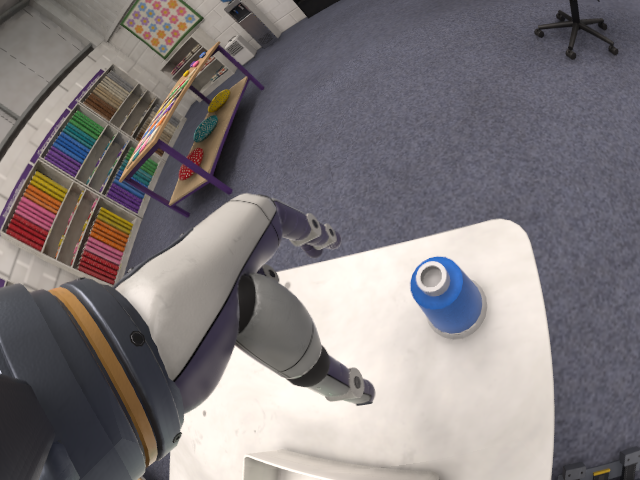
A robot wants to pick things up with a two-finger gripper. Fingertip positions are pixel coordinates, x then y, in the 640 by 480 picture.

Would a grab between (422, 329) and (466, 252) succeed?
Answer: Yes

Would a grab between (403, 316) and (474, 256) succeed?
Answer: Yes

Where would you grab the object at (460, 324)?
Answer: [[413, 317], [473, 266]]

